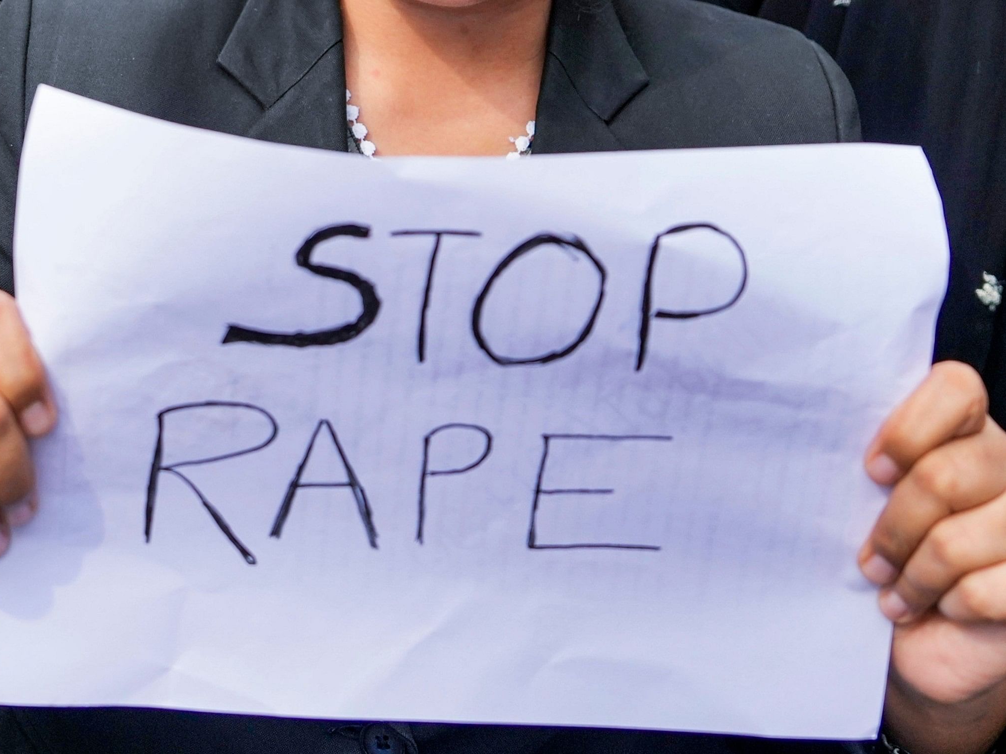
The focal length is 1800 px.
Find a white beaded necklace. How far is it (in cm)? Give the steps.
Pixel: (373, 149)
Endpoints: (349, 125), (531, 145)
Size in the image = sqrt((531 - 349)**2 + (145 - 125)**2) = 183 px
Real size ~ 7.4 cm
Depth = focal length * real size / size in the image = 1800 * 7.4 / 183 = 72.8 cm
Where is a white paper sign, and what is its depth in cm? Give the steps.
Pixel: (462, 428)
Endpoints: (38, 448), (920, 379)
Size in the image = sqrt((920 - 38)**2 + (448 - 379)**2) = 885 px
Real size ~ 28.1 cm
Depth = focal length * real size / size in the image = 1800 * 28.1 / 885 = 57.2 cm
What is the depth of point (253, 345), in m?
0.561
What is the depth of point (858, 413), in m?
0.570
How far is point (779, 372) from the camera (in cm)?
56.8
